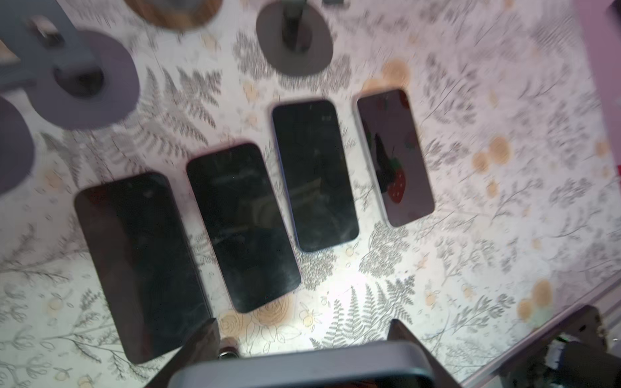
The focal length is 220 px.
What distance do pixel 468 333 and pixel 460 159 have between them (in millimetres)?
211

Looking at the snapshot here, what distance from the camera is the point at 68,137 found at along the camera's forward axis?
187 mm

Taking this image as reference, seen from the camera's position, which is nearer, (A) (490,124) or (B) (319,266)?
(B) (319,266)

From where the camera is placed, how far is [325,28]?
26.2 centimetres

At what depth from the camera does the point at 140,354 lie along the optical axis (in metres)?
0.184

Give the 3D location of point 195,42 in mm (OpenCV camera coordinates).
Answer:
(-113, -139, 221)

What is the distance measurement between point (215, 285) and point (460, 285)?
29.6 centimetres

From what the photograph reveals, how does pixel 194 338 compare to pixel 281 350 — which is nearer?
pixel 194 338

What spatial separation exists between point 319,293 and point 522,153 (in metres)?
0.350

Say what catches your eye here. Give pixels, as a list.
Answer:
- phone (302, 364)

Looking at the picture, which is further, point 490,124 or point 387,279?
point 490,124

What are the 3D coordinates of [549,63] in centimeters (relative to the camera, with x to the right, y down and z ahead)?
(36.8, -18.8, 36.6)

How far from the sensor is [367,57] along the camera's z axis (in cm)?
27.6

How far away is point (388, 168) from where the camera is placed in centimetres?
26.4

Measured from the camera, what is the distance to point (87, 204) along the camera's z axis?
18.1 centimetres

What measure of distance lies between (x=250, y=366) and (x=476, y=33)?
444 millimetres

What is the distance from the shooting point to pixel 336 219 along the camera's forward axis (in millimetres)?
242

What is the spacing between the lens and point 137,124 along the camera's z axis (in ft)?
0.664
